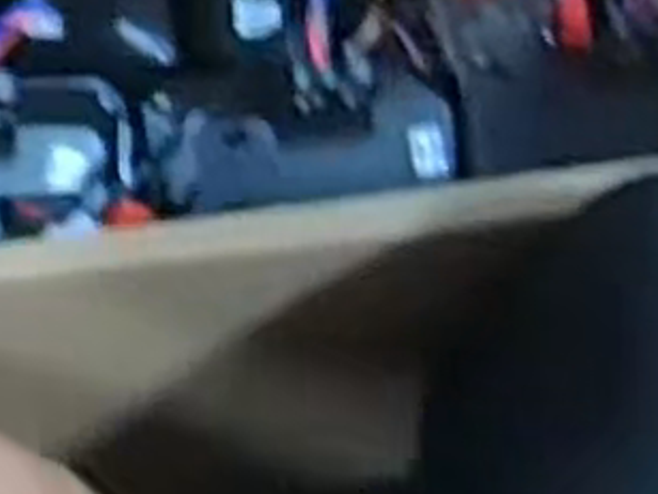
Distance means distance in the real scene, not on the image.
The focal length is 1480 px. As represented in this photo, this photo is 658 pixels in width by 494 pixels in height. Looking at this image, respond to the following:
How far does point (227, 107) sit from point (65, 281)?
149mm

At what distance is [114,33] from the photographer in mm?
666

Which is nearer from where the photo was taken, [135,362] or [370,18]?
[135,362]

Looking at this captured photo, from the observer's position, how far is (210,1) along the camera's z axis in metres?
0.687

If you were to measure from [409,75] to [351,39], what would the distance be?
45 mm

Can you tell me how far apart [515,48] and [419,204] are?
15.1cm

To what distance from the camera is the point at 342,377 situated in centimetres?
53.3

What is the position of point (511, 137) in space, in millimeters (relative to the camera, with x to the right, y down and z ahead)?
(82, -49, 680)

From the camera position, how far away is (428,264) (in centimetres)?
52.1

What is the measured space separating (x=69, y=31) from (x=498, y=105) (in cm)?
19.6

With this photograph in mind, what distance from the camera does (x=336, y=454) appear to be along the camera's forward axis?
53.4cm

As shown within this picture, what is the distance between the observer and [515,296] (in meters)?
0.508

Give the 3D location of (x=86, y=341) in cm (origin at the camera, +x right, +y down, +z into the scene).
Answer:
(-8.9, 3.4, 53.9)

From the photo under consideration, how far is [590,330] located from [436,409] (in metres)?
0.062

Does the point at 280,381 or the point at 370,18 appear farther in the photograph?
the point at 370,18

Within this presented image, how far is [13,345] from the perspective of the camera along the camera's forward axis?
0.535m

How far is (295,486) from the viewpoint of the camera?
53.8 centimetres

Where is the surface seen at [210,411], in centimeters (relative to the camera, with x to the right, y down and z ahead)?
(-4.4, 6.0, 54.2)

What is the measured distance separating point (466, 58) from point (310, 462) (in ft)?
0.754

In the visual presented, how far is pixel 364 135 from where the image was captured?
0.678 m

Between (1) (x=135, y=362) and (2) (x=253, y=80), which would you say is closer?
(1) (x=135, y=362)
